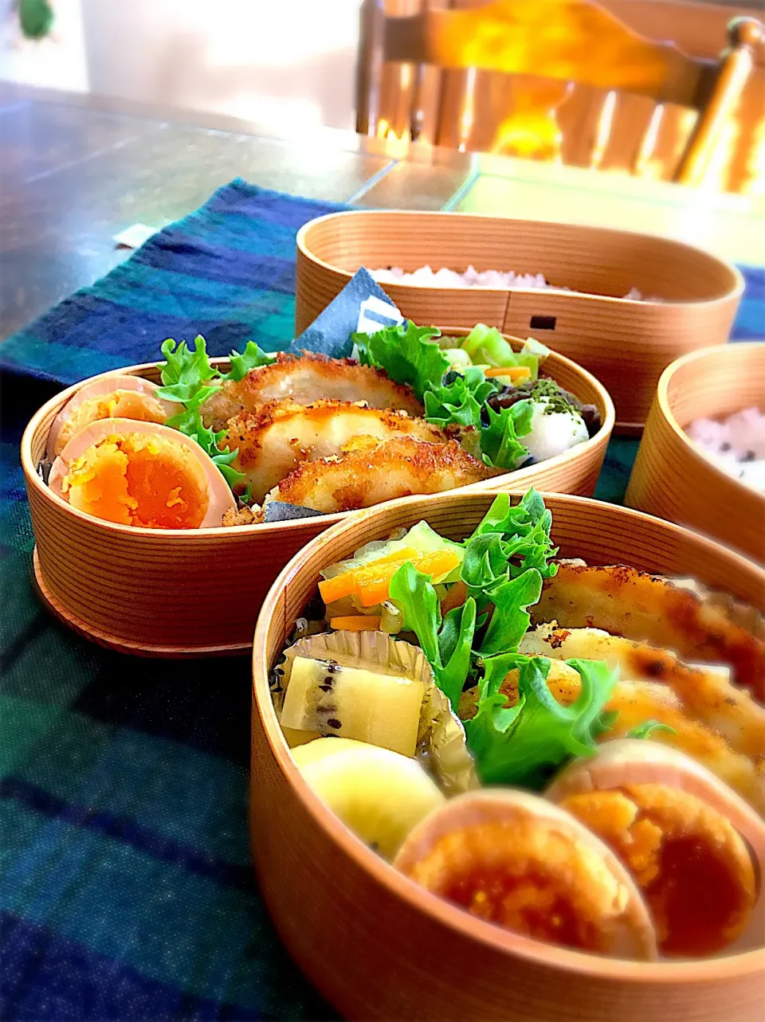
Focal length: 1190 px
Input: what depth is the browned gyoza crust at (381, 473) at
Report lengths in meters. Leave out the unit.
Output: 0.341
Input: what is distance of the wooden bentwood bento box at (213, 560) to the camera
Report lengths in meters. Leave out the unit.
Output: 0.320
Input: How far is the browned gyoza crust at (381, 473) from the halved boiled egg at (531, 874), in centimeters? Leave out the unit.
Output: 13.7
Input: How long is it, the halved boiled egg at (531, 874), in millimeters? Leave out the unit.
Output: 51
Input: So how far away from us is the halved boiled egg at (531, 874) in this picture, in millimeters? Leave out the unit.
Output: 236
